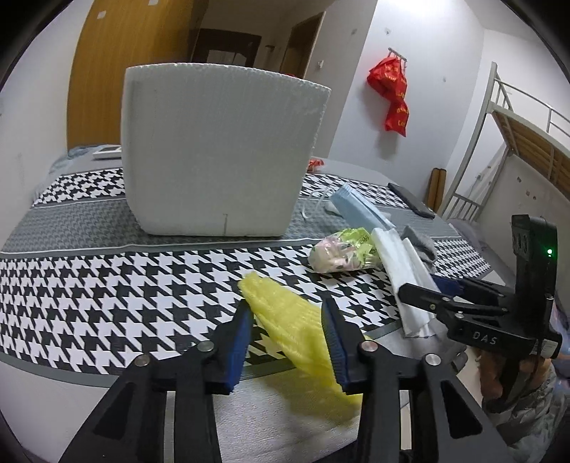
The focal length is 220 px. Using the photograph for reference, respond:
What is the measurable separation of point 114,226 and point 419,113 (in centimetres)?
211.9

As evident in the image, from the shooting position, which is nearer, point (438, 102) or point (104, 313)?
point (104, 313)

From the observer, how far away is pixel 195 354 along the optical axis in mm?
71

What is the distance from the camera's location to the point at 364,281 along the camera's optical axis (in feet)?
0.722

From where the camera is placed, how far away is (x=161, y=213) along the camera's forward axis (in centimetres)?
17.8

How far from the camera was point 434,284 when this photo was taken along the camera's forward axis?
192 millimetres

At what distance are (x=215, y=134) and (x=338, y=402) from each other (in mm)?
215

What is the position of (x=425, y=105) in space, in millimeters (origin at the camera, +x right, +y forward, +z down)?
(1210, 1325, -1246)

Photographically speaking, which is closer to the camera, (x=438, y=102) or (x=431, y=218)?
(x=431, y=218)

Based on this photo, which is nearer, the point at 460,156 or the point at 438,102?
the point at 438,102

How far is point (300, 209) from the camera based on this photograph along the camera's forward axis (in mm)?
311

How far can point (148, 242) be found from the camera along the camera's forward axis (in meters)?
0.185

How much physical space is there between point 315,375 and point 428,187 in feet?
8.442

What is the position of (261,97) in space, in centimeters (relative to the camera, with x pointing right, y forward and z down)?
(-2.0, 14.0, -11.6)

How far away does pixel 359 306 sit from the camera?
7.46 inches

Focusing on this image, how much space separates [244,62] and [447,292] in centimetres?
403.1

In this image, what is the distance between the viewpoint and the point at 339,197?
0.259 m
